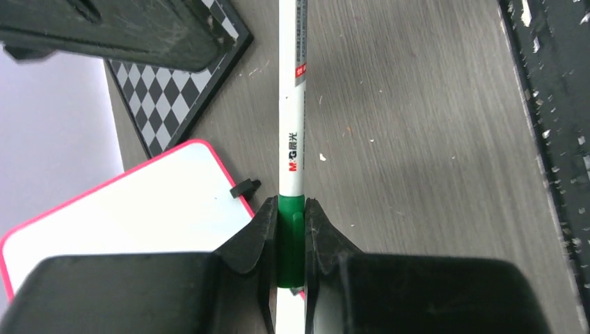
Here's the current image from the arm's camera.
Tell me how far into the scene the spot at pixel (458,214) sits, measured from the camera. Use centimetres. 26.6 centimeters.
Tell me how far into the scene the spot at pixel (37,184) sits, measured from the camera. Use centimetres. 56.3 centimeters.
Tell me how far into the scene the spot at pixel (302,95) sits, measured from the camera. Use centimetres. 11.4 centimeters.
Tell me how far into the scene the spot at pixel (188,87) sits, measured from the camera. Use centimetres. 45.5 centimeters.
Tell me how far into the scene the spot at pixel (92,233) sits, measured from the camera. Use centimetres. 36.6 centimeters.
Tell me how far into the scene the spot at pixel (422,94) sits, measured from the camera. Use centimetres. 27.6 centimeters.
